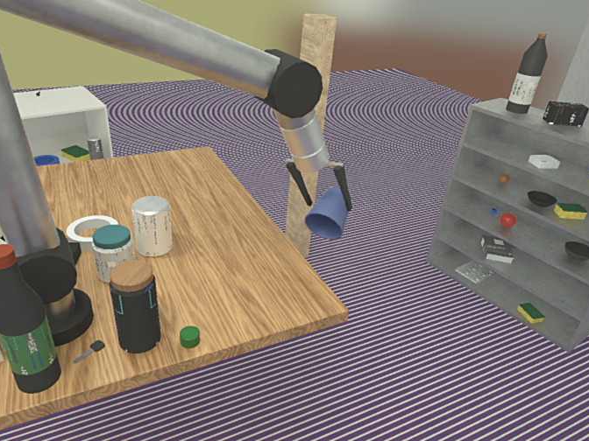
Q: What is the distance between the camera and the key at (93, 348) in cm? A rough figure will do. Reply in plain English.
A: The camera is 72 centimeters from the key at (93, 348).
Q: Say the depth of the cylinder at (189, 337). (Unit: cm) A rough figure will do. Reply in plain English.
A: I'd say 73 centimeters.
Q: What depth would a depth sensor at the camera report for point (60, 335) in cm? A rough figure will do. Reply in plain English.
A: Point (60, 335) sits about 70 centimeters away.
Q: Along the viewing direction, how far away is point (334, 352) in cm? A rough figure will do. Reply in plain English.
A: Looks like 186 centimeters.
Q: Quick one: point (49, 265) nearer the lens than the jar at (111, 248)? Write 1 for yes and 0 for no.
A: 1
